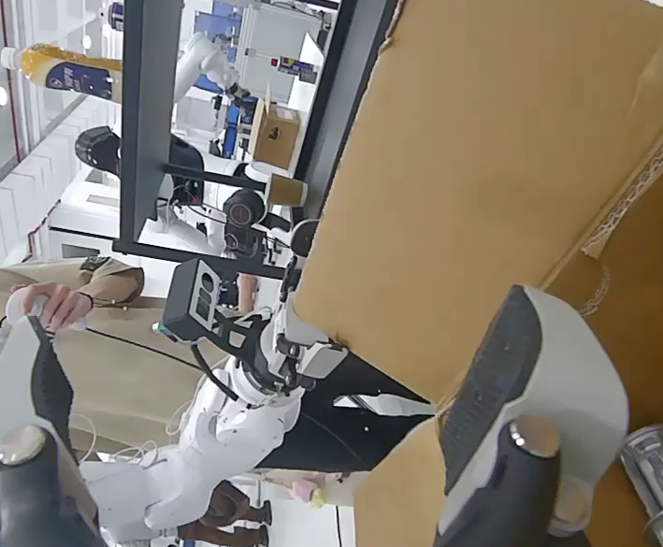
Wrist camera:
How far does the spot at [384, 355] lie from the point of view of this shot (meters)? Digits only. 0.289
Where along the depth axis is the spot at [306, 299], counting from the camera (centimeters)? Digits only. 29.4
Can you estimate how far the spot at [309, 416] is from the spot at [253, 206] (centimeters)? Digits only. 66.9
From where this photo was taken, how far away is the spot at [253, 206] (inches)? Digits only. 52.8
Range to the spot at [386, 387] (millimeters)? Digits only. 964
